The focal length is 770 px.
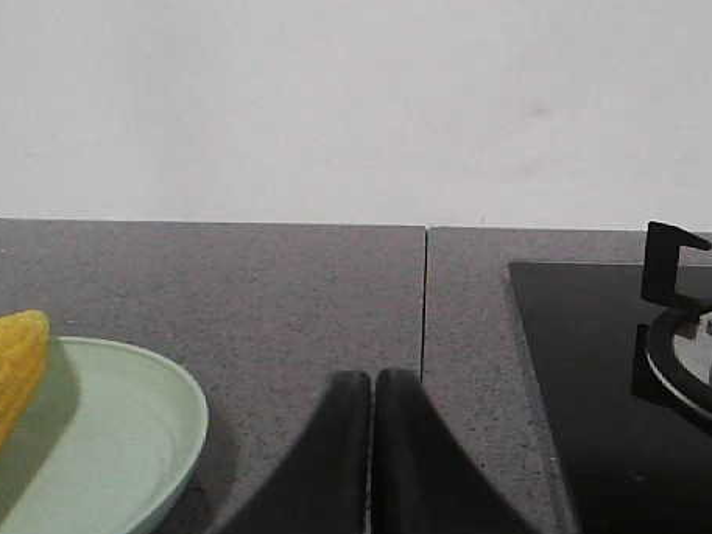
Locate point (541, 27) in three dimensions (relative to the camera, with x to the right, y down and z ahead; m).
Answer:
(0.142, -0.184, 0.585)

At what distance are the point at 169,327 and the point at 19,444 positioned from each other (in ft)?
0.48

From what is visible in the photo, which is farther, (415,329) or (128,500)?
(415,329)

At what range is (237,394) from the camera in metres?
0.39

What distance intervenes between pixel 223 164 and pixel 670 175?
368 millimetres

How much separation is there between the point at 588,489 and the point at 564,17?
0.40m

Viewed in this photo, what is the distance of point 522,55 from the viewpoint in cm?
59.5

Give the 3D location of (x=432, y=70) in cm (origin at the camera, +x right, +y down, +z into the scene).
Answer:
(6.1, -15.6, 60.7)

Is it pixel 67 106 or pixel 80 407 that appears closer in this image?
pixel 80 407

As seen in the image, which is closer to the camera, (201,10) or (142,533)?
(142,533)

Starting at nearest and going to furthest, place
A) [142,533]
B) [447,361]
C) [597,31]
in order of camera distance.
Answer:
[142,533] < [447,361] < [597,31]

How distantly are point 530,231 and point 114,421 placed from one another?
36.0 cm

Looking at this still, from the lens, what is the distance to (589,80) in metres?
0.60

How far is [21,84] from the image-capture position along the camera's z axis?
65.0cm

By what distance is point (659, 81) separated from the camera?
59.2cm

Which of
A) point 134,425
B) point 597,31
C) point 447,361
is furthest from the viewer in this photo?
point 597,31

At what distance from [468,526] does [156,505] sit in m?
0.20

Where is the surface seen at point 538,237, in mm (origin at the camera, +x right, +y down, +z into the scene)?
(137, -22, 581)

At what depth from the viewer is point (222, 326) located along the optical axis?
0.47 metres

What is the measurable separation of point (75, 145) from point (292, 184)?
189 mm

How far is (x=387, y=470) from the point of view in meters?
0.09

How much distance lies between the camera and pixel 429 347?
1.422ft

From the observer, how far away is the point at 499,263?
1.763ft
